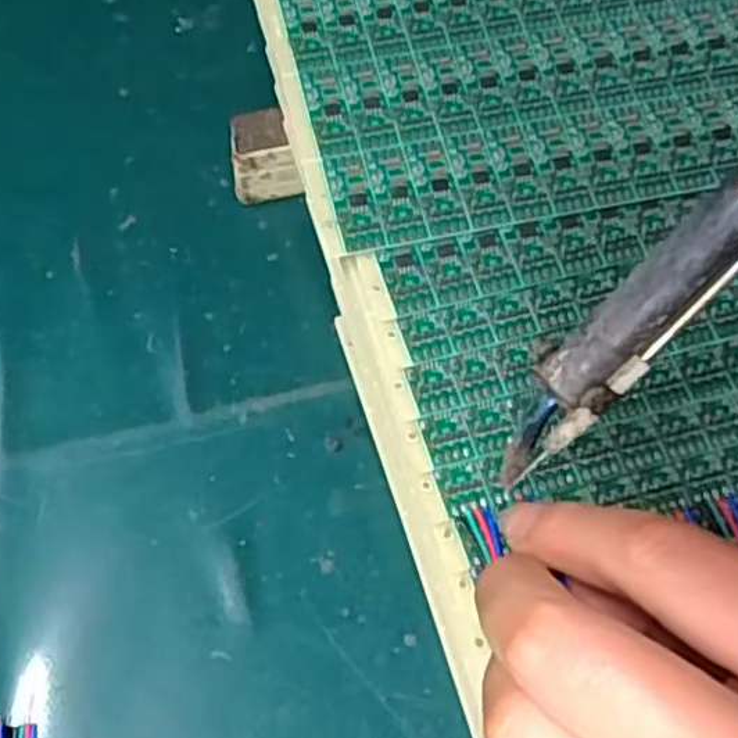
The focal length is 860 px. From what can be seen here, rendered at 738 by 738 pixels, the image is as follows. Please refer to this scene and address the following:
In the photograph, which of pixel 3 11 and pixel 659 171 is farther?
pixel 3 11

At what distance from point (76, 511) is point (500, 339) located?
0.431ft

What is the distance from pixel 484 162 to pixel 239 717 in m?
0.169

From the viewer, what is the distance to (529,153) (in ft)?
0.836

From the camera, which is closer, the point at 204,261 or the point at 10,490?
the point at 10,490

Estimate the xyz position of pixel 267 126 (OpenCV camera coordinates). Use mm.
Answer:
(-35, -79, 279)

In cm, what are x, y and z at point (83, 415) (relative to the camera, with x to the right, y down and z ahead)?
(-9.0, 1.5, 25.8)

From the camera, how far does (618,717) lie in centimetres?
14.8

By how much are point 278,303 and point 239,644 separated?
110 mm

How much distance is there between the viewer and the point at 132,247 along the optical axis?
0.947 feet

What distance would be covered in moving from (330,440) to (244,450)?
0.087 ft

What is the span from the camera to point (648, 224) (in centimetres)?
25.0

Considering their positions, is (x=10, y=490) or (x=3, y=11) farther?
(x=3, y=11)

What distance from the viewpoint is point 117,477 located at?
25.1 centimetres

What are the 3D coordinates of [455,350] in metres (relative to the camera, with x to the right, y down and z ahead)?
(0.022, -0.005, 0.233)

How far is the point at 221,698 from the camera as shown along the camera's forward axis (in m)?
0.229

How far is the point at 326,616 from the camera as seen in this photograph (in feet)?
0.789

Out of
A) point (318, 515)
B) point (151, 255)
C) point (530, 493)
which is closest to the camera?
point (530, 493)

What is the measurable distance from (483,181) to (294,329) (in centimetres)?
7.6

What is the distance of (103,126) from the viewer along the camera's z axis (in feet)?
1.020

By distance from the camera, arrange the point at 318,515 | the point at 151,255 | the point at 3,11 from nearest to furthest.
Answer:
the point at 318,515 → the point at 151,255 → the point at 3,11

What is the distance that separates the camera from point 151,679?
0.750ft
